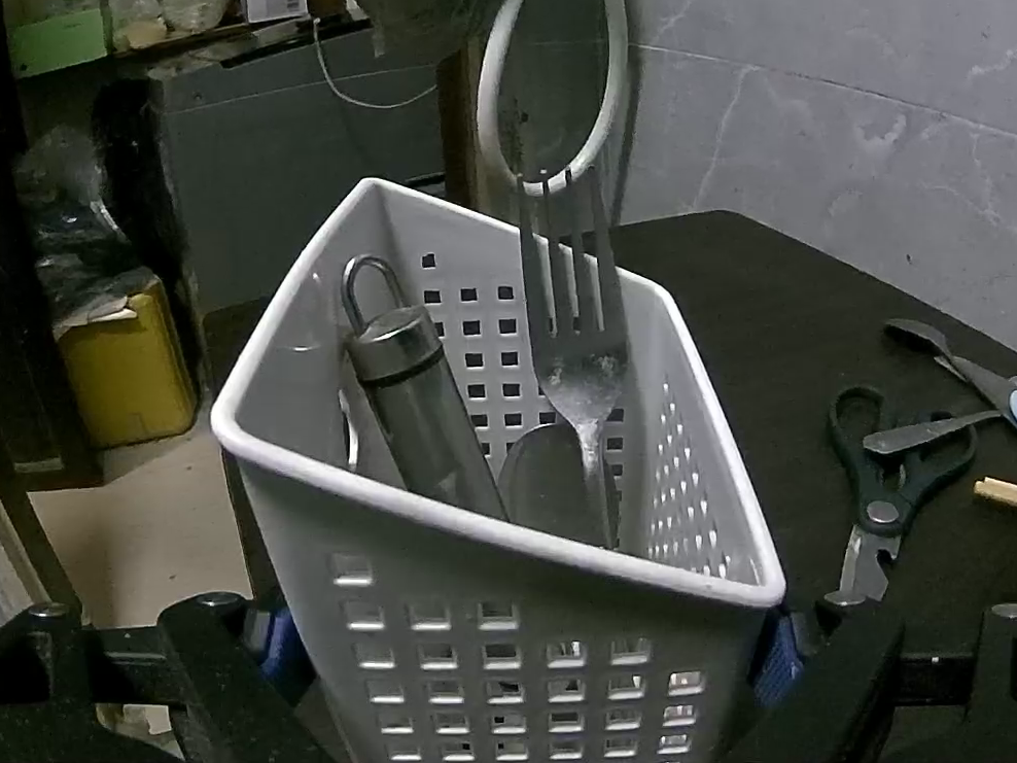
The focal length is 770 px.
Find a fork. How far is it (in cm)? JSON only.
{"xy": [576, 341], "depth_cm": 20.2}
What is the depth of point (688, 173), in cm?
76.8
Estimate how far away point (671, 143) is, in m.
0.78
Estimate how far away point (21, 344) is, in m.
1.38
